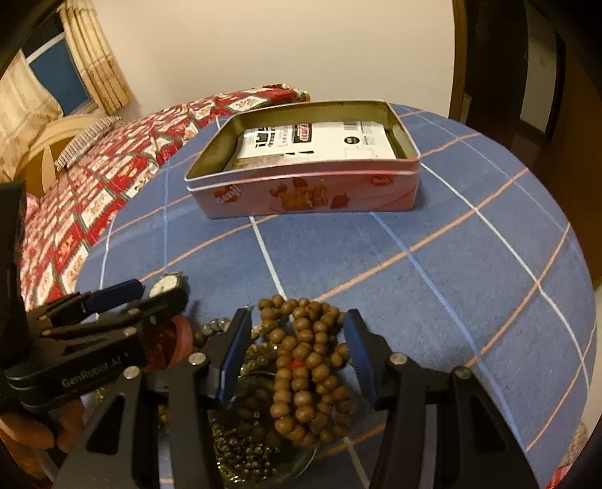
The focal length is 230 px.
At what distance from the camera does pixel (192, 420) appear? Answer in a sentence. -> The depth is 4.6 cm.
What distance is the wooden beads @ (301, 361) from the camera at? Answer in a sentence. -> The wooden beads @ (301, 361) sit about 10.1 cm away.
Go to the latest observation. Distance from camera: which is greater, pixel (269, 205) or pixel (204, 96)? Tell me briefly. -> pixel (204, 96)
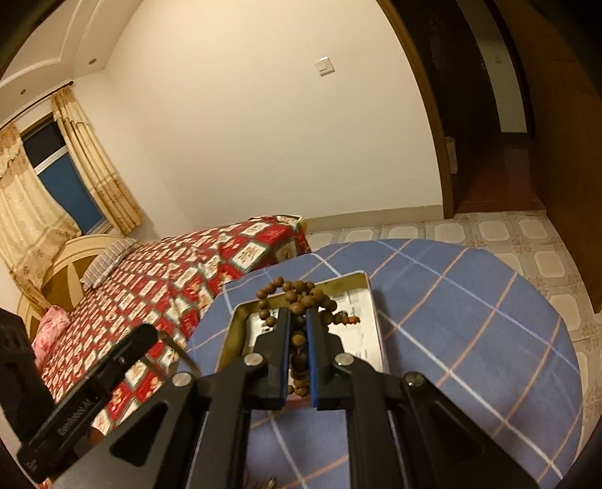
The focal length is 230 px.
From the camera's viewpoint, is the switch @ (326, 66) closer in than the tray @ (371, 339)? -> No
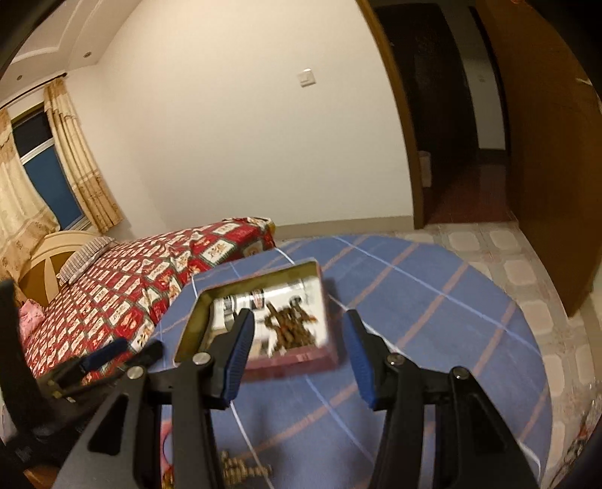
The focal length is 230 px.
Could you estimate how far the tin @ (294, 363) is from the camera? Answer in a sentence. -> That's 21.6 cm.
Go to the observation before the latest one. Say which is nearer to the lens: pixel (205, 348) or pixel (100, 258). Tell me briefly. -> Going with pixel (205, 348).
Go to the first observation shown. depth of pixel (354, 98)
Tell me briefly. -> 112.2 cm, roughly.
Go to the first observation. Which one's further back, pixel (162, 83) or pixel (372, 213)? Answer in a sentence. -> I think pixel (162, 83).
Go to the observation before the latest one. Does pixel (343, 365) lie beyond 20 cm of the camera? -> No
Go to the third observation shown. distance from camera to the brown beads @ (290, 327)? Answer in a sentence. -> The depth is 28.5 cm.
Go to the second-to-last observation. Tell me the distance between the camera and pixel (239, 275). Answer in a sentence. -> The camera is 50.9 cm from pixel (239, 275).
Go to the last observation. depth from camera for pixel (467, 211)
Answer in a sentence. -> The camera is 130.5 cm from pixel (467, 211).
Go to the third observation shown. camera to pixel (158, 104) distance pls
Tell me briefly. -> Roughly 136.4 cm from the viewpoint.
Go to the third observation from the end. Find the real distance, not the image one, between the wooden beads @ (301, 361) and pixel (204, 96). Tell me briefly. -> About 219.6 cm.
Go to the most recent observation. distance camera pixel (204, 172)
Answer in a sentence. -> The depth is 166.5 cm.
